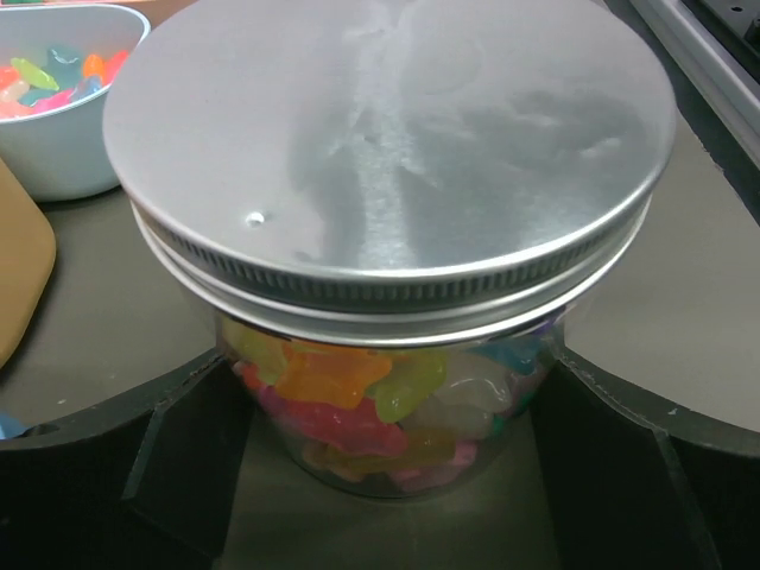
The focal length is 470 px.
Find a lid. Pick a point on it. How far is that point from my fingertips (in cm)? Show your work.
Where the fingertips would meet: pixel (389, 345), depth ≈ 14.9 cm
Lid: pixel (373, 160), depth ≈ 5.9 cm
Ahead = object depth − fingertip depth = 5.9 − 14.9 = -9.0 cm
Right of the fingertips ≈ -0.3 cm
Down from the fingertips ≈ -3.5 cm
Distance = √(ahead² + right² + down²) = √((-9.0)² + (-0.3)² + (-3.5)²) = 9.7 cm
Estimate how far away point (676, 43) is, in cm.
29.2
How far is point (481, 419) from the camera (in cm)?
9.5
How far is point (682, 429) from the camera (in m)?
0.07
